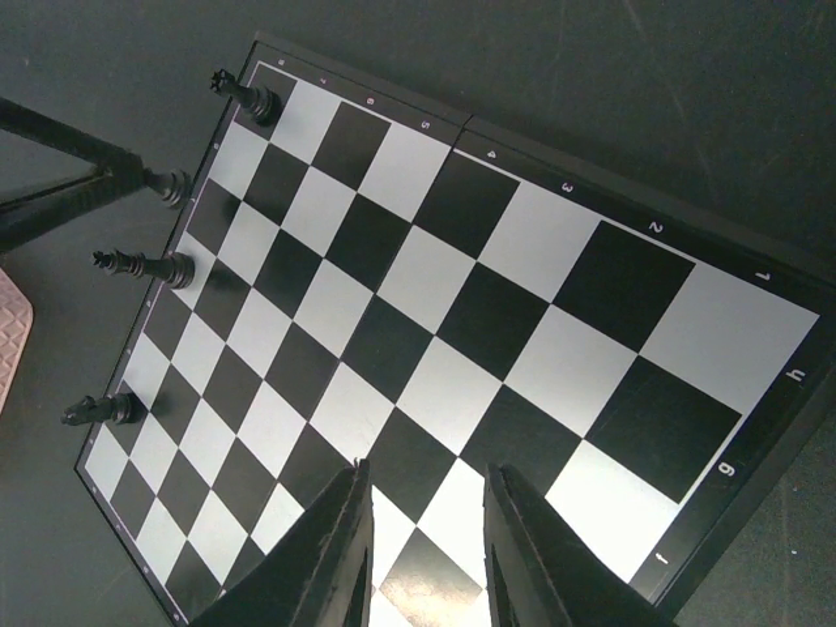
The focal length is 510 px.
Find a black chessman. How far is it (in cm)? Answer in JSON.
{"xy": [175, 268], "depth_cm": 25.8}
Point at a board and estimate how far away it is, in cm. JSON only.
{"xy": [431, 297], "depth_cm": 19.2}
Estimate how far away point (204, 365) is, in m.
0.254
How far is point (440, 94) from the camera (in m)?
0.216
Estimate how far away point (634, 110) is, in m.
0.176
